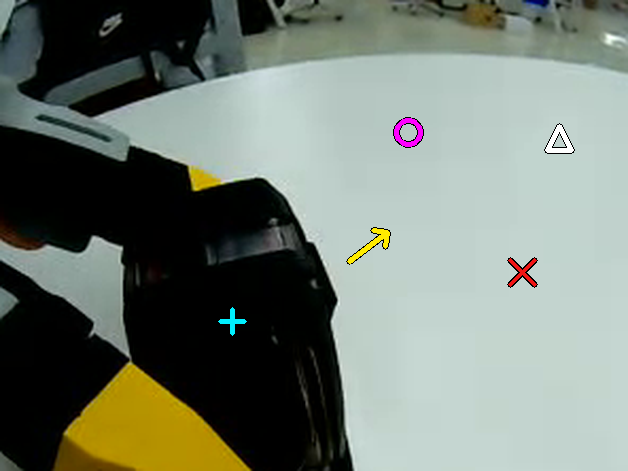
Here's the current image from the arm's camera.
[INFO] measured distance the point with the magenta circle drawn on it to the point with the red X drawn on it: 14.9 centimeters.
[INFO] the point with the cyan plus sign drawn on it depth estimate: 9.2 centimeters.
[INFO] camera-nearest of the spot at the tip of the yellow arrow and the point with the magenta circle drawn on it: The spot at the tip of the yellow arrow.
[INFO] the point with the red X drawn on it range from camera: 20.1 centimeters.
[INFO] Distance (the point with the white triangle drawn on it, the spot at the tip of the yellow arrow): 20.3 centimeters.
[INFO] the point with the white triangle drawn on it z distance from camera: 32.1 centimeters.
